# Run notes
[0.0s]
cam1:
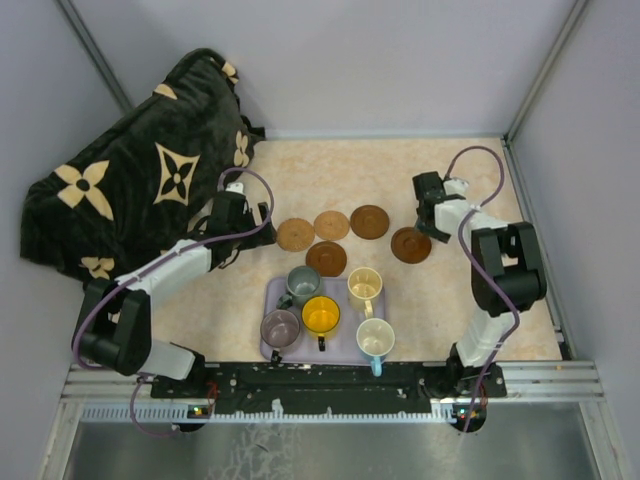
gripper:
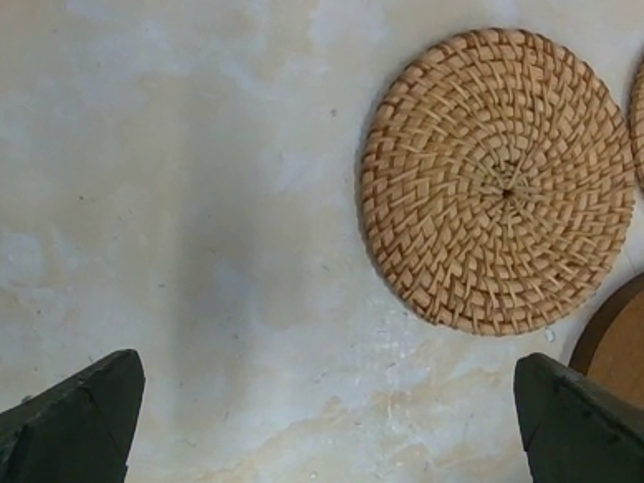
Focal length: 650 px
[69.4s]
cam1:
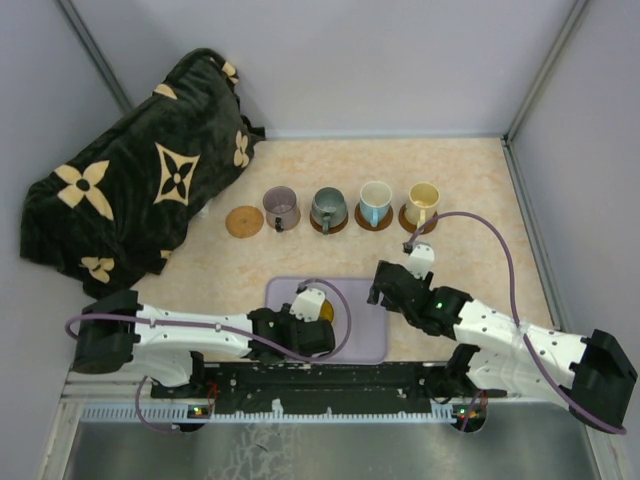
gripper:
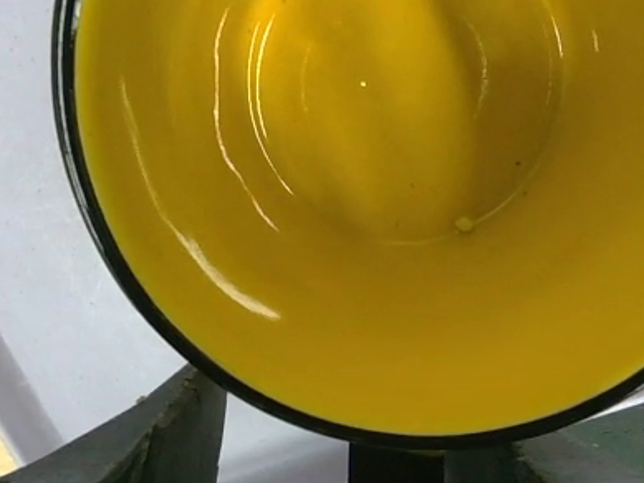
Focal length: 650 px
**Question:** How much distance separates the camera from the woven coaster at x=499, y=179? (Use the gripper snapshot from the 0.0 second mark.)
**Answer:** About 22.7 cm.

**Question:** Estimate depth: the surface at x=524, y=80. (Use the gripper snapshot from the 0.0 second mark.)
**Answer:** About 22.8 cm.

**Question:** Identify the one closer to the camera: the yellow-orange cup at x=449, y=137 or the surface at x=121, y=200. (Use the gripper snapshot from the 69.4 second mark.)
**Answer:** The surface at x=121, y=200.

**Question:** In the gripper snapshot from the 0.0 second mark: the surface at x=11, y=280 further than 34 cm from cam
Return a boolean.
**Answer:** False

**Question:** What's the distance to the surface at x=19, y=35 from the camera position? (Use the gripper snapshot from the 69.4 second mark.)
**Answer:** About 15.8 cm.

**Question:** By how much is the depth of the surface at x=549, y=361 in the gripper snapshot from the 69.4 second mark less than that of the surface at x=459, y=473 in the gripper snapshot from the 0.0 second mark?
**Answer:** 14.9 cm.

